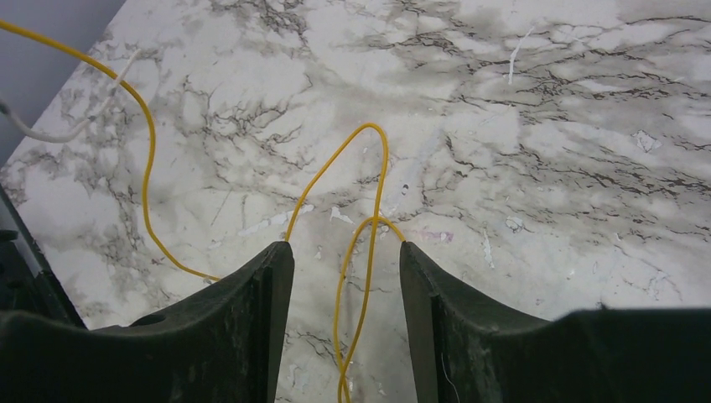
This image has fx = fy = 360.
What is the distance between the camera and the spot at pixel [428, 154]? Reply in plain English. 21.0 centimetres, roughly.
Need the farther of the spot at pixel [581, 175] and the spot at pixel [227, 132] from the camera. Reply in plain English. Looks like the spot at pixel [227, 132].
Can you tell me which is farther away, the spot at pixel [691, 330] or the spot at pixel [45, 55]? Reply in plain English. The spot at pixel [45, 55], I'd say.
